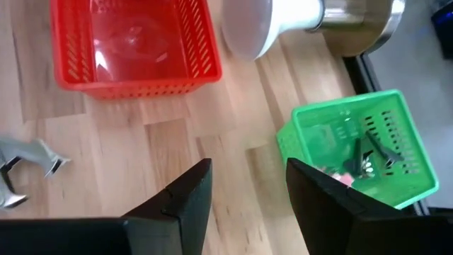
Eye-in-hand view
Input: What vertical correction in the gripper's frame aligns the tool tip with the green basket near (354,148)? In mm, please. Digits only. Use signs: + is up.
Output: -69
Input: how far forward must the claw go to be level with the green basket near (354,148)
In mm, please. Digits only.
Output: 163
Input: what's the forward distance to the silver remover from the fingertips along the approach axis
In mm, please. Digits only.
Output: 46
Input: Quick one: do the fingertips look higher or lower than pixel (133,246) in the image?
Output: higher
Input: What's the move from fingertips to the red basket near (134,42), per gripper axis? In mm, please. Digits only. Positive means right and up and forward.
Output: -107, +55, +146
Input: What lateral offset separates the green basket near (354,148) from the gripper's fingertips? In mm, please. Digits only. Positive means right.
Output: +144
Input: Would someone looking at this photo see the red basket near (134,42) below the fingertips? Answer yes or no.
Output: no
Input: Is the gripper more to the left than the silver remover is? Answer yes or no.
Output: no
